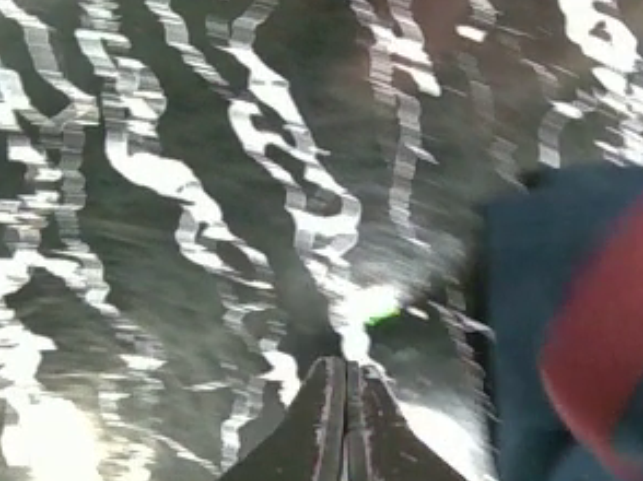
Input: Please report the distance between the lens and pixel (90, 390).
Output: 356 mm.
Input: What's the length of the vector from pixel (75, 158) to pixel (464, 186)?
Output: 171 mm.
Input: Pixel (90, 390) is how far from pixel (495, 114)?
Output: 216 mm.
Input: Next, the distance between pixel (202, 176) and pixel (331, 215).
Output: 59 mm.
Input: How far from the camera would you say pixel (202, 176) is?
Output: 374 mm.
